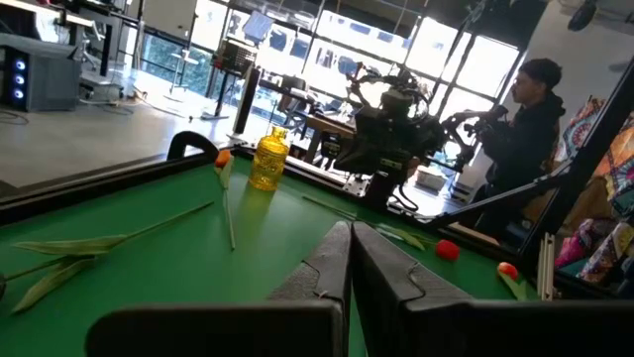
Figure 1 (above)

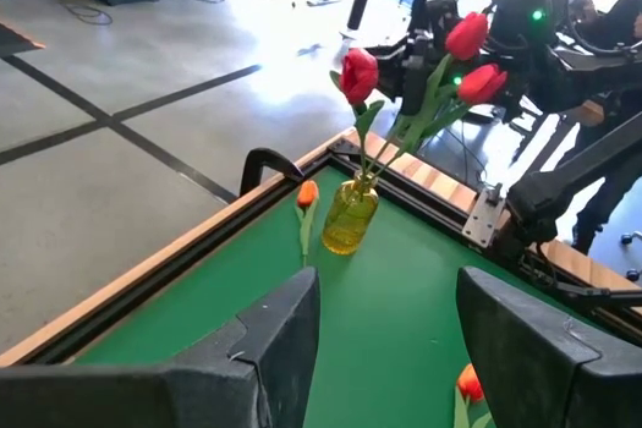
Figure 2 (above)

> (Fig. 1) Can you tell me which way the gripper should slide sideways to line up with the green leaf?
left
